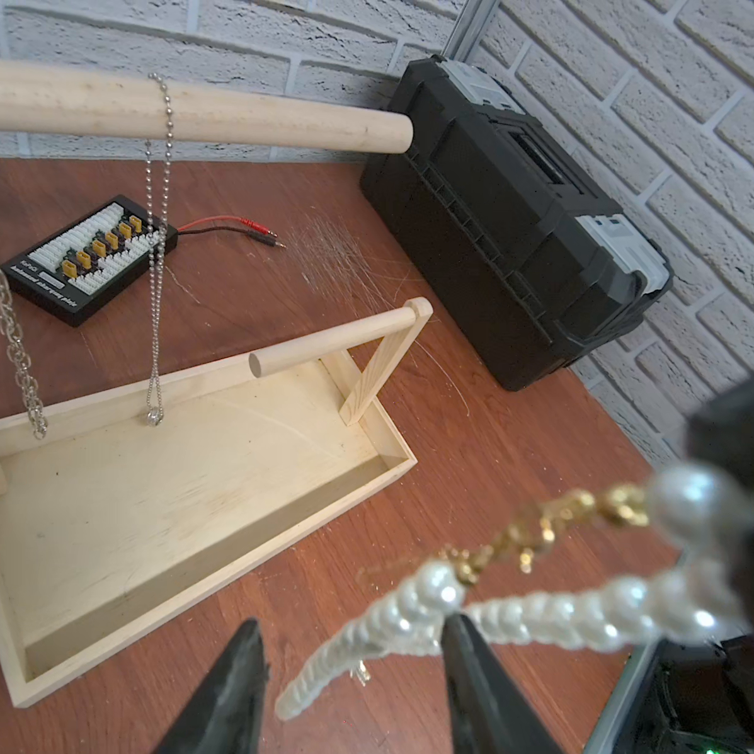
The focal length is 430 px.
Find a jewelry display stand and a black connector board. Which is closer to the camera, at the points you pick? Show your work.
Jewelry display stand: at (101, 544), depth ~ 28.5 cm
Black connector board: at (80, 266), depth ~ 37.4 cm
Compare the depths: 28.5 < 37.4
Closer to the camera: jewelry display stand
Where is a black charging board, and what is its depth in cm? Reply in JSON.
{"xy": [43, 285], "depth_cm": 34.6}
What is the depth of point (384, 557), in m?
0.36
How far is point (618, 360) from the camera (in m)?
0.65
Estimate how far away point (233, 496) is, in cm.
33.7
